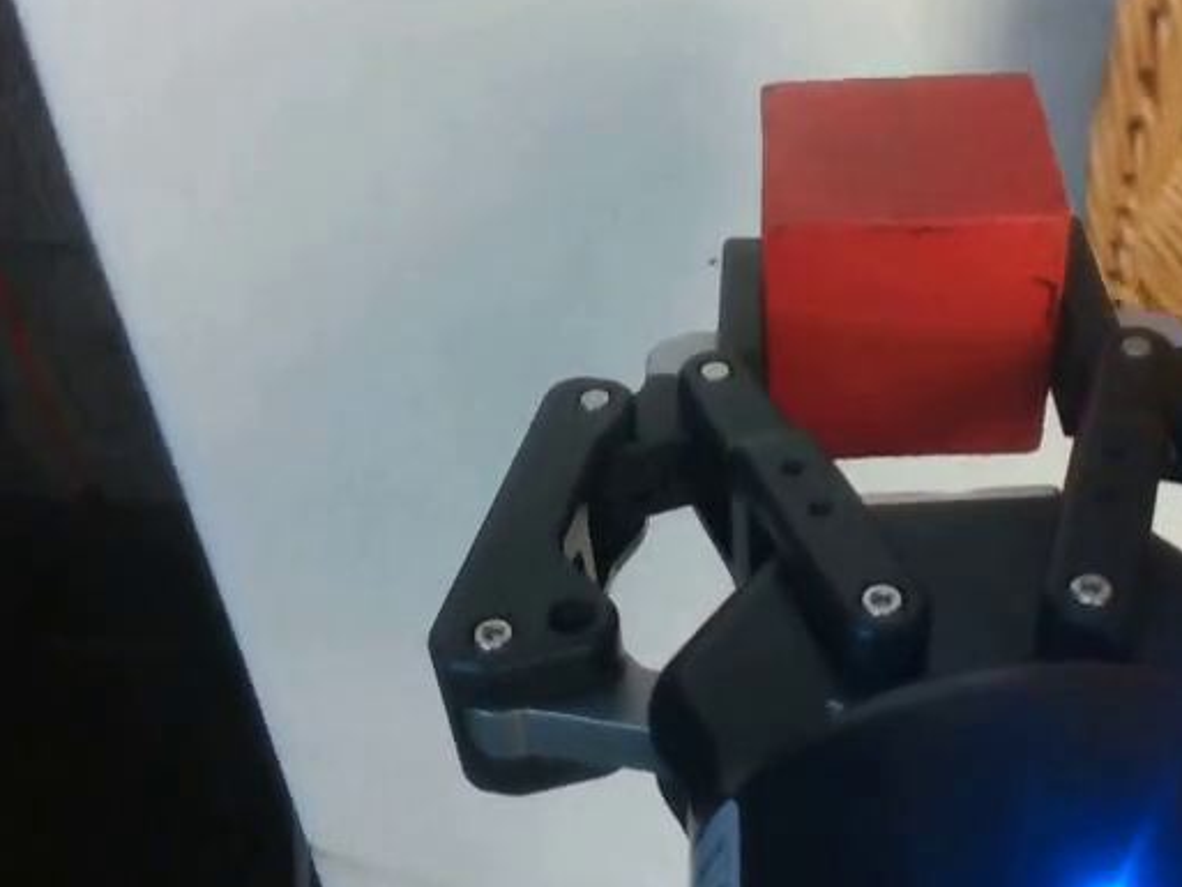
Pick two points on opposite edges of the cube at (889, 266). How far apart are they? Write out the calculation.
Real size ~ 4.1 cm
Opposite edges: (761, 266), (1067, 266)
Size in the image = 1067 - 761 = 306 px
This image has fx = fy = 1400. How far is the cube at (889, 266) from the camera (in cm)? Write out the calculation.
Depth = focal length * real size / size in the image = 1400 * 4.1 / 306 = 18.8 cm
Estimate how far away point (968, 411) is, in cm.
20.6
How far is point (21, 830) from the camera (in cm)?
131.8
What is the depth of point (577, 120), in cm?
38.3
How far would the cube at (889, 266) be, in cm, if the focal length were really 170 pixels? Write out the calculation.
Depth = focal length * real size / size in the image = 170 * 4.1 / 306 = 2.3 cm
